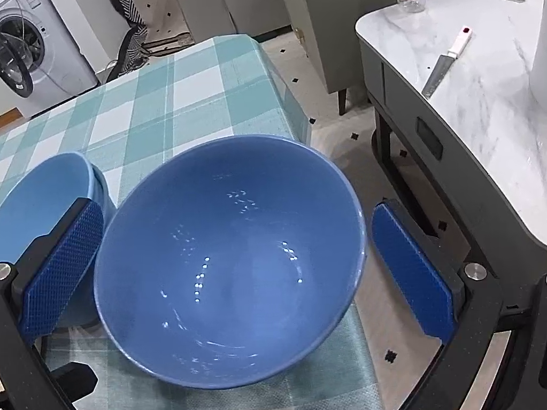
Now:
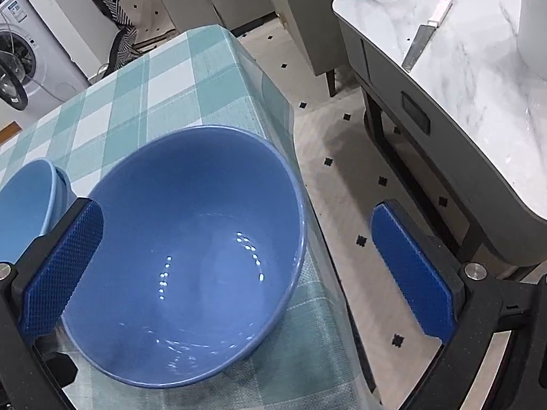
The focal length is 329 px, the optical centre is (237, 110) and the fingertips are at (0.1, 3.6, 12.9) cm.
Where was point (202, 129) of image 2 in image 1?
[250, 137]
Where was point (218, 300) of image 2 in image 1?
[257, 305]
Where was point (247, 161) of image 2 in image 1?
[298, 172]
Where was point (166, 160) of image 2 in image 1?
[210, 165]
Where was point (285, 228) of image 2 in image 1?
[335, 235]
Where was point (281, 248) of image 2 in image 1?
[328, 258]
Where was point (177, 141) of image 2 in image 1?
[227, 146]
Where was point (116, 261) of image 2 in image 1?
[148, 261]
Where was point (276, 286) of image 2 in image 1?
[313, 295]
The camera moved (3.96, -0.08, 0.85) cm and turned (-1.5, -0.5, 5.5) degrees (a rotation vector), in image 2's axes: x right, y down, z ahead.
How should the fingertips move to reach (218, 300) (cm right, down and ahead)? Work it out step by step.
In image 1: (257, 305)
Lens distortion: too large to triangulate
Depth by eye: about 19.5 cm
Right of the camera: about -1.2 cm
Down from the camera: about 12.8 cm
From the fingertips = (right, down, depth) - fingertips = (-1.2, 12.8, 19.5) - (0.1, 3.6, 12.9) = (-1.3, 9.2, 6.6) cm
If I closed now, would that point be between the fingertips? no
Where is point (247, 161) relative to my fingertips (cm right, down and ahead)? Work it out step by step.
In image 1: (298, 172)
Lens distortion: small
Corrected for the turn = (298, 172) rotated by (1.5, 0.5, -5.5) degrees = (306, 157)
Shift in x = 306 - 247 = 59 px
Pixels from centre = 306 - 237 = 69 px
Depth = (focal length * move right - pixels from centre * move ahead) / shift = (329 * 3.96 - 69 * 0.85) / 59 = (1302.84 - 58.65) / 59 = 1244.19 / 59 = 21.1 cm
Right of the camera = (x - centre x) * depth / focal length = (247 - 237) * 21.1 / 329 = 0.6 cm
Down from the camera = (y - centre y) * depth / focal length = (161 - 110) * 21.1 / 329 = 3.3 cm
From the fingertips = (right, down, depth) - fingertips = (0.6, 3.3, 21.1) - (0.1, 3.6, 12.9) = (0.5, -0.3, 8.2) cm
If I closed now, would that point be between the fingertips? no
